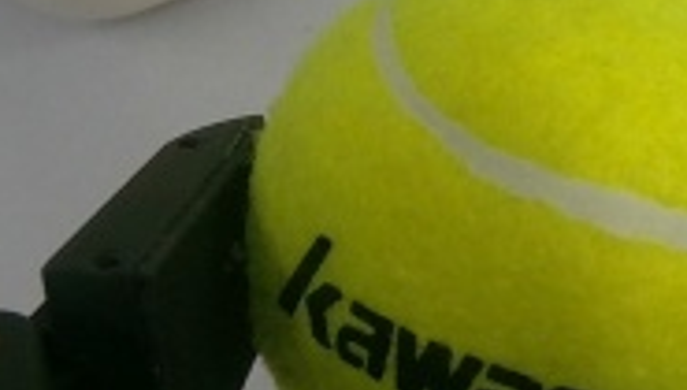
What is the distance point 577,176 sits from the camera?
0.07 metres

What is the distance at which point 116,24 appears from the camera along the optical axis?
0.26 m

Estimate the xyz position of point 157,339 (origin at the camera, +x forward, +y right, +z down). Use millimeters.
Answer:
(75, -16, 13)

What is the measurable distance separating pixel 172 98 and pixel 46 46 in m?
0.04

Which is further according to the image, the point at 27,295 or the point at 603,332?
the point at 27,295

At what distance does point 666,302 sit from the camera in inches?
2.52

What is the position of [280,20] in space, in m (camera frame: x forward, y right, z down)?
(0.250, -0.018, -0.053)

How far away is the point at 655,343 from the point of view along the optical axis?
0.06 metres

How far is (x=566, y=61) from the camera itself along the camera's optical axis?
70mm

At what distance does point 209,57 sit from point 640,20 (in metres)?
0.19

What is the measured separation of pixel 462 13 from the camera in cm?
7.6

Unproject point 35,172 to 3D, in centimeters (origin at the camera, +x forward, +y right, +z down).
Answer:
(25.5, -8.8, -0.7)

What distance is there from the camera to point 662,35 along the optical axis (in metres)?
0.07

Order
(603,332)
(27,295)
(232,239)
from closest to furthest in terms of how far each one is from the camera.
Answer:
(603,332)
(232,239)
(27,295)

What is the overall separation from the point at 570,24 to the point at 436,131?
0.02 m

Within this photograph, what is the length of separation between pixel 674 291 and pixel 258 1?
8.08 inches

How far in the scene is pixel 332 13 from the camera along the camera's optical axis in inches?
9.75

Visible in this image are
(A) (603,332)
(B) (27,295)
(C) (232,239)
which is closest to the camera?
(A) (603,332)

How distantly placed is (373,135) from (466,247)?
0.01 metres

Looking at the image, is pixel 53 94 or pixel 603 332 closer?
pixel 603 332

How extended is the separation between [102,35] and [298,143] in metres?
0.19

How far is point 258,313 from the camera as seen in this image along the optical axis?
0.298 ft
